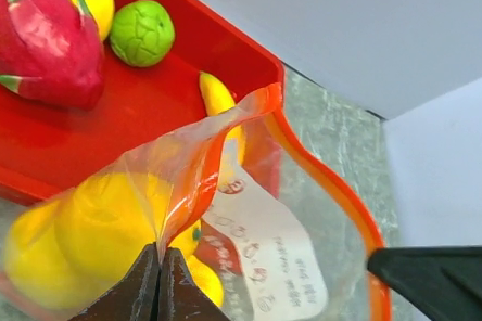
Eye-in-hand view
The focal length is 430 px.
To slide the green fruit @ (143, 35) to the horizontal centre of the photo, which way should it move, right or left?
Right
If this photo were mirrored horizontally, which would appear on the right, the dragon fruit @ (39, 42) or the green fruit @ (143, 35)?
The dragon fruit
